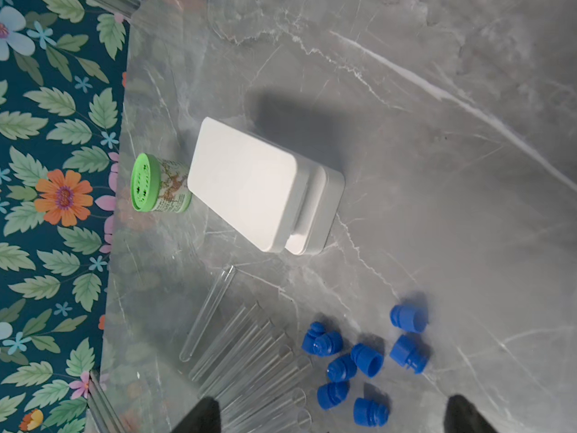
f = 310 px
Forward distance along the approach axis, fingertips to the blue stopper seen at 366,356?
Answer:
0.088 metres
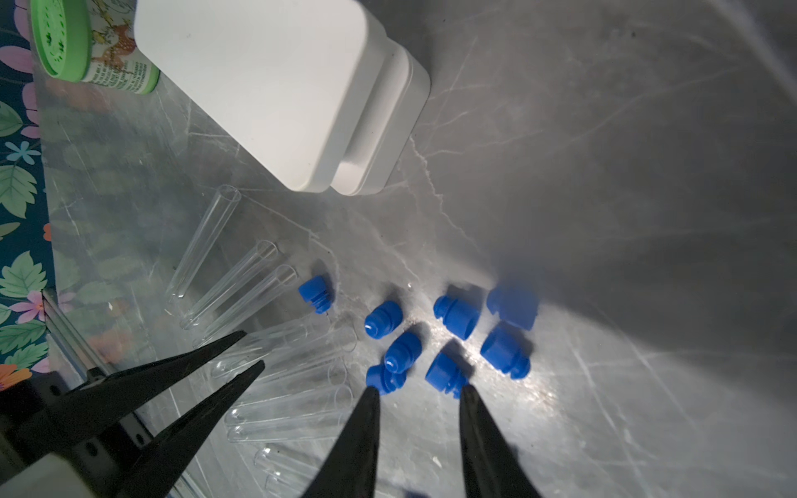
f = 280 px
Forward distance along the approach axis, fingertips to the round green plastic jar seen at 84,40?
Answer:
0.171 metres
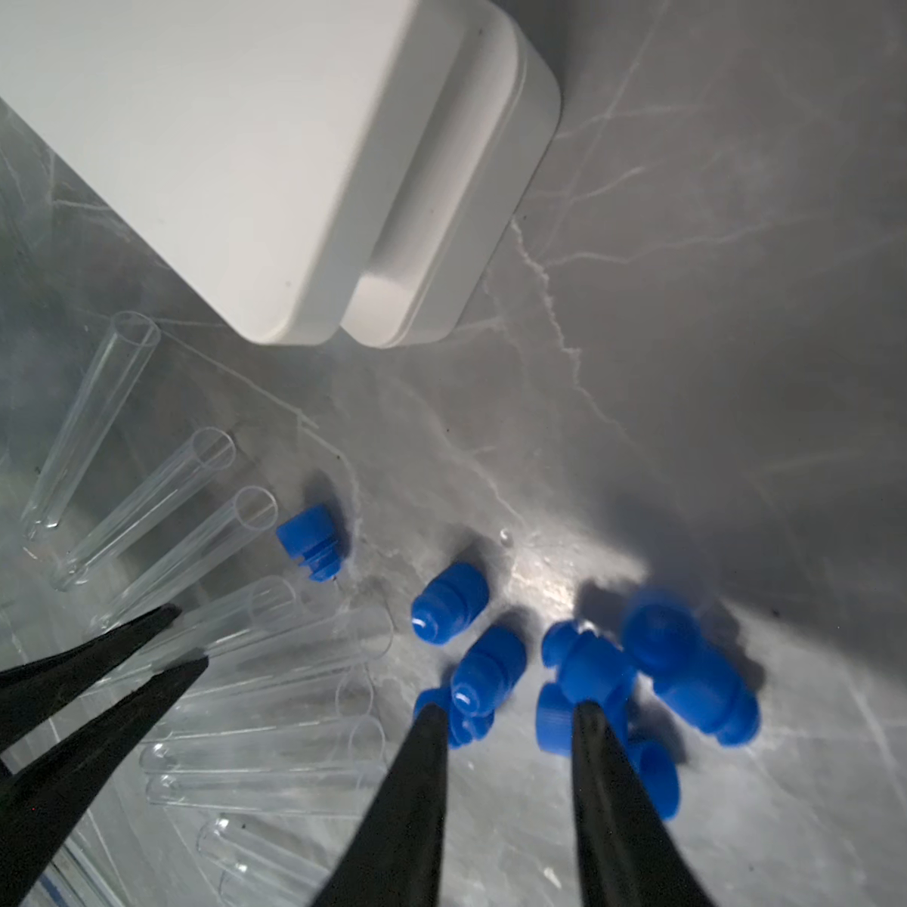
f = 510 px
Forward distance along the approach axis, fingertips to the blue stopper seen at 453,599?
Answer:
0.038 metres
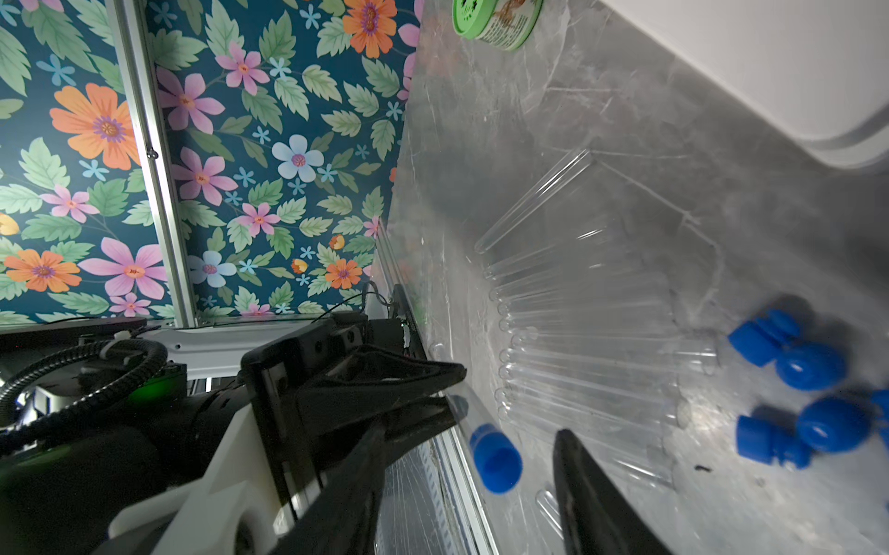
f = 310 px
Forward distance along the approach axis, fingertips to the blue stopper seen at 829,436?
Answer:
0.009 metres
